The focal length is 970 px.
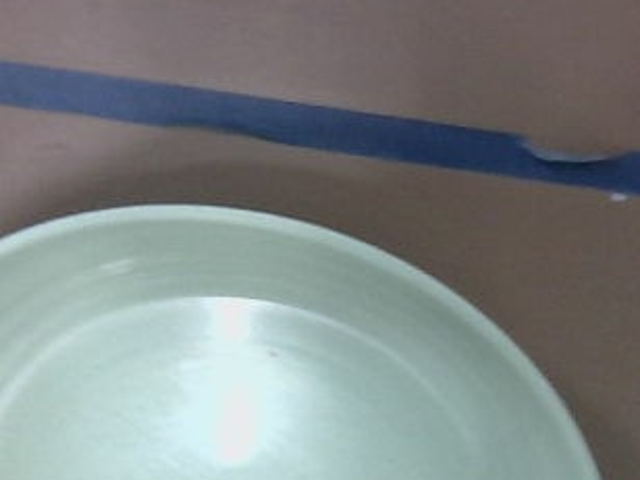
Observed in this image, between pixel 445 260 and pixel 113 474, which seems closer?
pixel 445 260

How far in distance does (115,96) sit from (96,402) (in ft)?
0.25

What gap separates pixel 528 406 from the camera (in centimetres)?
22.1

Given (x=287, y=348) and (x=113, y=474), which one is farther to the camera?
(x=113, y=474)

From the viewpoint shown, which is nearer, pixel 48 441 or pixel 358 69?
pixel 358 69

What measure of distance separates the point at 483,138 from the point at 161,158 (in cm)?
7.3

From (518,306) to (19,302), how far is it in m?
0.11

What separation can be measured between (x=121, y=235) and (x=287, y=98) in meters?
0.05

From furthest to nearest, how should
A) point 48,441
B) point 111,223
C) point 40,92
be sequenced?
point 48,441
point 40,92
point 111,223

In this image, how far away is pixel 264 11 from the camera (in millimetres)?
213

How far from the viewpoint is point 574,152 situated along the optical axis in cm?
21.2

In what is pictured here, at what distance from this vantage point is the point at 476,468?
0.23 metres

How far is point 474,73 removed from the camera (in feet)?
0.69

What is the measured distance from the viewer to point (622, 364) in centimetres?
22.6

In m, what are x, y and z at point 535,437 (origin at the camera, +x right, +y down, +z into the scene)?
(0.051, 0.047, 0.225)

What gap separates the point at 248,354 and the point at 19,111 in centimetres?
7.5

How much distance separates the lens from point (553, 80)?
0.21m

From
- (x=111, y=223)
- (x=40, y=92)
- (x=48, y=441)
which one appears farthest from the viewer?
(x=48, y=441)

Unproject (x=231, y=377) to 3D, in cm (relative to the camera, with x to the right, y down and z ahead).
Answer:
(-2.1, 3.3, 23.8)

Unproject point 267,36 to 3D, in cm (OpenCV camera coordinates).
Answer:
(-1.1, -4.3, 21.5)

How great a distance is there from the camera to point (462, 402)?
0.23 meters

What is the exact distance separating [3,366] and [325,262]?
0.08 metres

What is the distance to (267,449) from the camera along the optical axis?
244 mm
